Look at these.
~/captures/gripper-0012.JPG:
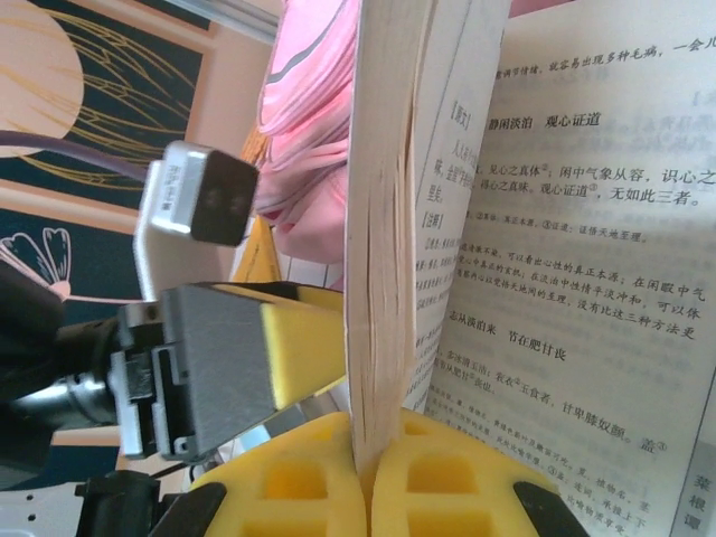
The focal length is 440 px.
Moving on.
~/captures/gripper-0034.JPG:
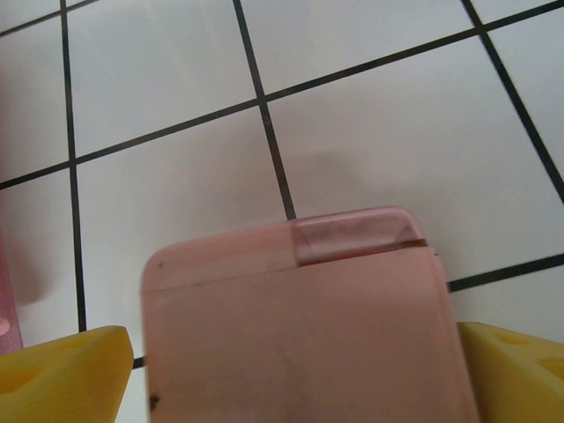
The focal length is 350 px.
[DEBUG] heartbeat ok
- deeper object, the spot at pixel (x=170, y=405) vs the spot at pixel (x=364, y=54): the spot at pixel (x=364, y=54)
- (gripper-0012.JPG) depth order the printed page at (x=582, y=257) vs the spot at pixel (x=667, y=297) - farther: the printed page at (x=582, y=257)
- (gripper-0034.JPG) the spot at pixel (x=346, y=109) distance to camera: 152 millimetres
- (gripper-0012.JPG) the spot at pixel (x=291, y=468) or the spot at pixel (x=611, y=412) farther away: the spot at pixel (x=611, y=412)
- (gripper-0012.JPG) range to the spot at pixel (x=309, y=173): 240 millimetres
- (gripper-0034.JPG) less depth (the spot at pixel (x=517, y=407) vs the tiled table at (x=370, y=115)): the spot at pixel (x=517, y=407)
